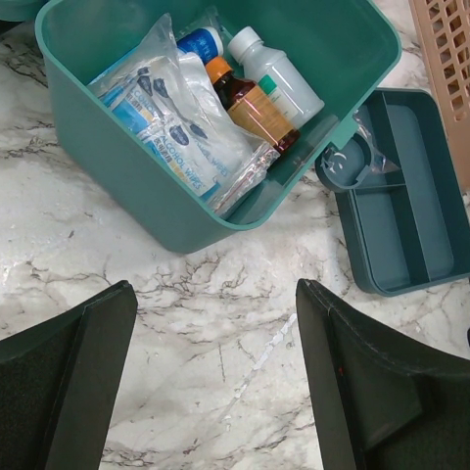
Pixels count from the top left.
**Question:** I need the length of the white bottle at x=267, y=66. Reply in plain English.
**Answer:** It's about 9.9 centimeters long.

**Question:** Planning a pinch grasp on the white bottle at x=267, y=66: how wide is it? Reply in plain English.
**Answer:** The white bottle at x=267, y=66: about 3.5 centimeters.

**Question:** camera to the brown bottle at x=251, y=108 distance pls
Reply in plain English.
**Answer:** About 32.0 centimeters.

